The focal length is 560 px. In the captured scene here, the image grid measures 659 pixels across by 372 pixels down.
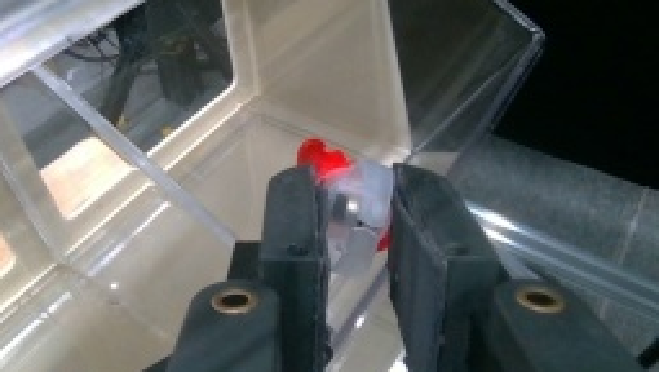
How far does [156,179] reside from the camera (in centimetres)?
11.8

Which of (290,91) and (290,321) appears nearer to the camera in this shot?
(290,321)

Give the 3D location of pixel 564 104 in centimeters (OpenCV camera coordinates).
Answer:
(46.9, -16.3, 114.8)

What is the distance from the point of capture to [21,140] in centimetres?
18.3

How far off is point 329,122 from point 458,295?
20.1 centimetres

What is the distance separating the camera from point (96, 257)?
222 millimetres

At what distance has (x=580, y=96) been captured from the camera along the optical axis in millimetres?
1119

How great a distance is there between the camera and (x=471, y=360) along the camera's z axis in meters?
0.08

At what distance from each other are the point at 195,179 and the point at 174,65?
124.7cm

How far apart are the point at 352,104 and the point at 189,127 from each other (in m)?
0.08

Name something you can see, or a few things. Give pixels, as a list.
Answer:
- clear bin [453, 65]

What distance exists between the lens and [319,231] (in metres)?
0.09

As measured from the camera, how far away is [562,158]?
126.0 centimetres

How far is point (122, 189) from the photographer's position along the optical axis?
232mm

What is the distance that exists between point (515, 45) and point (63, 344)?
0.624ft

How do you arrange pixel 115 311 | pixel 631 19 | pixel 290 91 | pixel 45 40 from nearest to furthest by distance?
pixel 45 40
pixel 115 311
pixel 290 91
pixel 631 19

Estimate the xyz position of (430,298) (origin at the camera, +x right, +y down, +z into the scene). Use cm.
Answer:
(1.4, 1.6, 7.9)

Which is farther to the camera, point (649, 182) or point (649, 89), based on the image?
point (649, 182)
